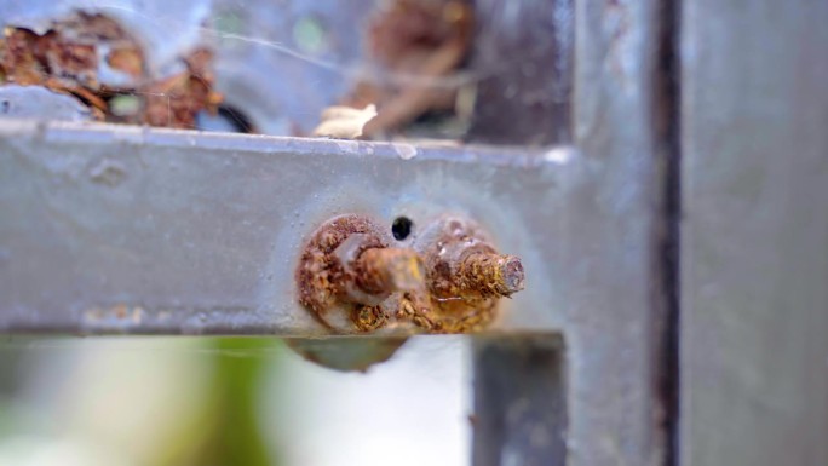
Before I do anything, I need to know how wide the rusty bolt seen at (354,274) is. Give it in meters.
0.022
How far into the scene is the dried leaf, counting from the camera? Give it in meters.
0.268
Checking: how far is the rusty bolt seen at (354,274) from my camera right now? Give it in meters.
0.234
